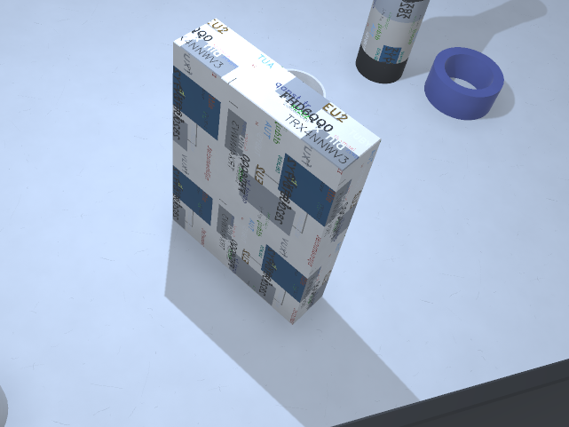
1. Camera distance of the box located at (263,167)?
60.4 cm.
2. Let me check the distance from the box located at (263,167) to point (228,197).
9.0 cm.
3. Estimate depth: point (361,51).
99.3 cm.
4. Which is at a greater distance from the camera, point (240,47) or point (39,173)?
Point (39,173).
5. I need to know: is point (228,197) nearer the camera than point (250,93) is? True or false?
False.
